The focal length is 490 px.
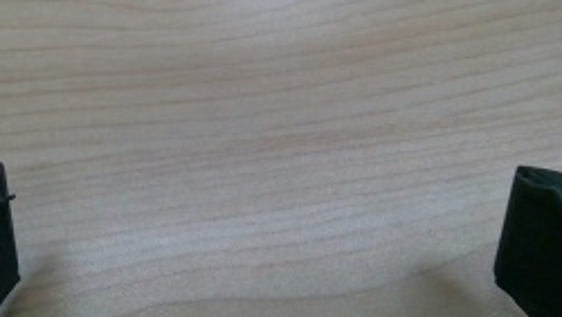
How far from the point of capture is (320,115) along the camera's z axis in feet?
0.414

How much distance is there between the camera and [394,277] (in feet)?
0.357

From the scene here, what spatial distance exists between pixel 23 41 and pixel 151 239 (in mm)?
69

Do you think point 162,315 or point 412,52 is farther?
point 412,52

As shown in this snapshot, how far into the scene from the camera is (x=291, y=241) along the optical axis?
0.110 m

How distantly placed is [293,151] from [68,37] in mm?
70

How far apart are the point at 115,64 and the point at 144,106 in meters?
0.016

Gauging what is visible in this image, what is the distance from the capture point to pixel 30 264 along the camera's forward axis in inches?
3.92

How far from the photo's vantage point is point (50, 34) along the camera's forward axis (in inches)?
5.06

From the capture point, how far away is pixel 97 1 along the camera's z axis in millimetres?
136

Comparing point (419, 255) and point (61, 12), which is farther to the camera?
point (61, 12)

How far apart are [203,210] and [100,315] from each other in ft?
0.105

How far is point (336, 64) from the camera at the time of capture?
135mm

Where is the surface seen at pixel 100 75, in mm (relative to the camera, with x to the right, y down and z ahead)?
(-48, -22, 124)

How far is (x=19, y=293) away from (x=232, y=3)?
0.312ft

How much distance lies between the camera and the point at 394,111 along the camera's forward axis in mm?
129

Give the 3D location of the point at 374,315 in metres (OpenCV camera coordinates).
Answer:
(0.019, 0.033, 0.104)

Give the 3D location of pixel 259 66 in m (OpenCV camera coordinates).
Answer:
(-0.006, -0.024, 0.131)

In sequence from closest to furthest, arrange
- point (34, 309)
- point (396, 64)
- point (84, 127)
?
point (34, 309)
point (84, 127)
point (396, 64)

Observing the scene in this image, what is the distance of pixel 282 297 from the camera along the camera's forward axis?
0.103 m

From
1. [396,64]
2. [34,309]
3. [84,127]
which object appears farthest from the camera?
[396,64]

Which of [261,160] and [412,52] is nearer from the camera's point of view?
[261,160]
